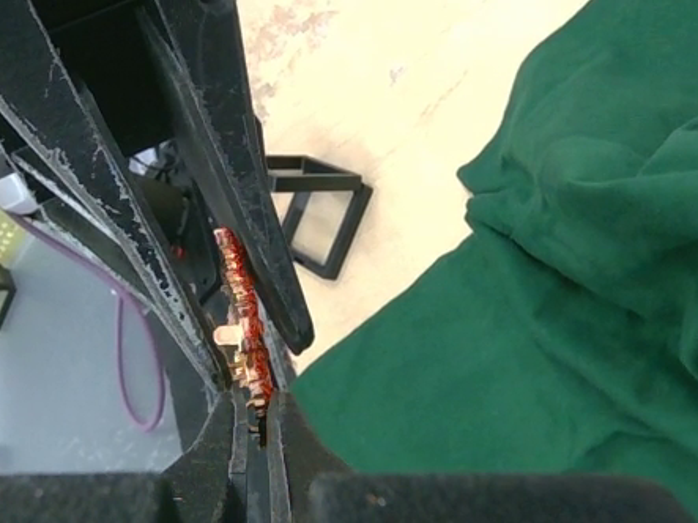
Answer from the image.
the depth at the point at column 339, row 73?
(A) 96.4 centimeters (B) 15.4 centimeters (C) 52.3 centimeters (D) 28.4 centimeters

(C)

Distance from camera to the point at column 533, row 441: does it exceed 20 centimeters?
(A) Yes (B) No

(A)

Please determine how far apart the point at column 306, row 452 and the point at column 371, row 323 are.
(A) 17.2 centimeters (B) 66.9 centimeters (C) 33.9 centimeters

(C)

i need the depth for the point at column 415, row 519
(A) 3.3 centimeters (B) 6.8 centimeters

(A)

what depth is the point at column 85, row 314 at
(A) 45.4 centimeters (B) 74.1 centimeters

(B)

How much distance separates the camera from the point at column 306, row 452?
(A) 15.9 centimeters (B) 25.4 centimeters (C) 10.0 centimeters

(C)

